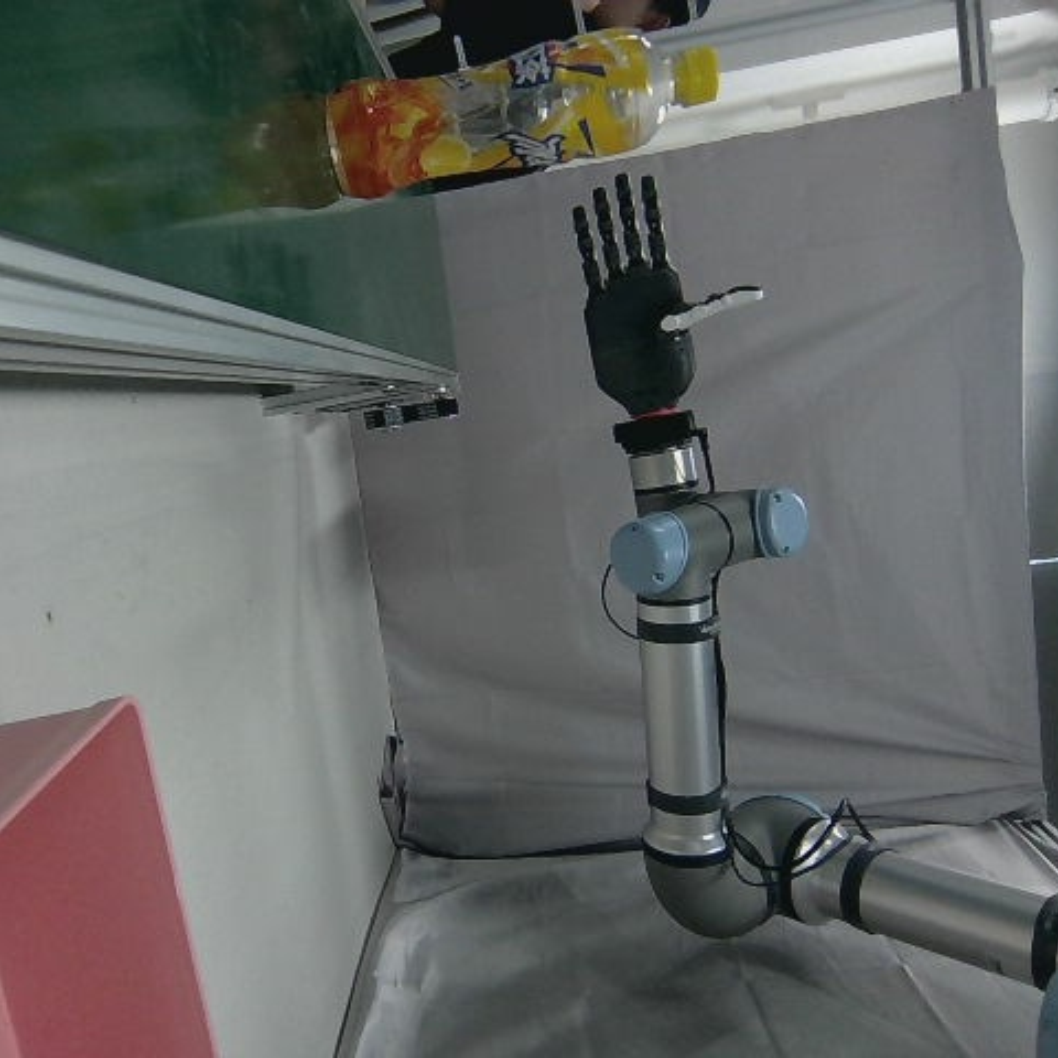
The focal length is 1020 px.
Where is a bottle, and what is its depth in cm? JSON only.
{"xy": [594, 93], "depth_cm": 63.3}
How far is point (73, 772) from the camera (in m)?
0.477
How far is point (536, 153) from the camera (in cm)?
64.6
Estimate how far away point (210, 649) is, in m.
0.848
